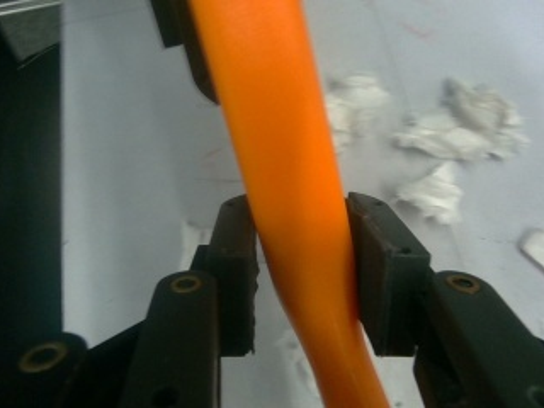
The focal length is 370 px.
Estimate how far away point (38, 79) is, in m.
0.310
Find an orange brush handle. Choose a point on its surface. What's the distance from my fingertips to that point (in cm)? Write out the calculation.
Where the fingertips would meet: pixel (297, 225), depth ≈ 11.2 cm
Orange brush handle: pixel (252, 29), depth ≈ 7.2 cm
Ahead = object depth - fingertip depth = 7.2 - 11.2 = -4.0 cm
Right of the fingertips ≈ -1.2 cm
Down from the fingertips ≈ -4.0 cm
Total distance = √(ahead² + right² + down²) = √((-4.0)² + (-1.2)² + (-4.0)²) = 5.8 cm
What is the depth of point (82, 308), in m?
0.186
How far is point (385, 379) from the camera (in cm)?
16.8
